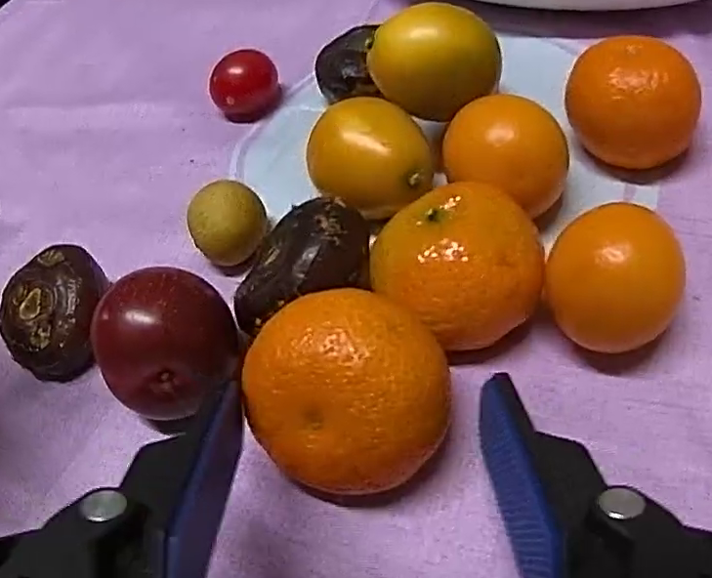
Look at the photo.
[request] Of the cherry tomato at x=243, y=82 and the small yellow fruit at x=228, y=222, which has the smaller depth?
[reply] the small yellow fruit
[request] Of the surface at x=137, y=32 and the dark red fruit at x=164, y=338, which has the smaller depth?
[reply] the dark red fruit at x=164, y=338
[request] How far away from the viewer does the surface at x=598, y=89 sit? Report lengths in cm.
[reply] 16.3 centimeters
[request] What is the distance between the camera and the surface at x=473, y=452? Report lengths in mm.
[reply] 132 millimeters
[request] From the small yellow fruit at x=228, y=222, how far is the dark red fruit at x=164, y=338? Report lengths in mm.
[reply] 53 millimeters
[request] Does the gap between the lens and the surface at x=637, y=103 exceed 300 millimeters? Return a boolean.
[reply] false
